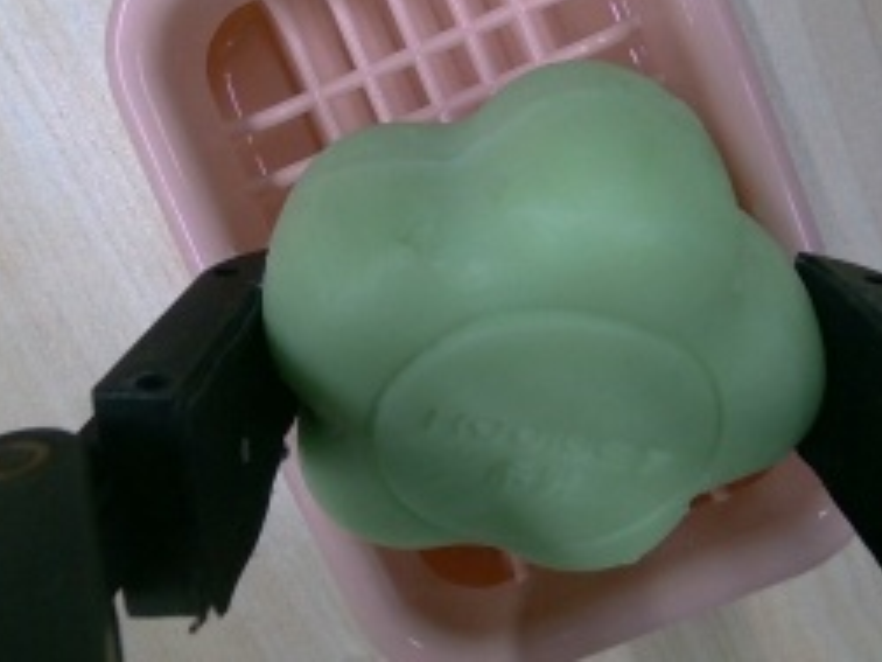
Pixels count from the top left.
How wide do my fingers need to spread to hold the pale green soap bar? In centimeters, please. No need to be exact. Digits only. 5
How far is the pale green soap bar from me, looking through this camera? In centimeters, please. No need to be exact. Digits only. 7
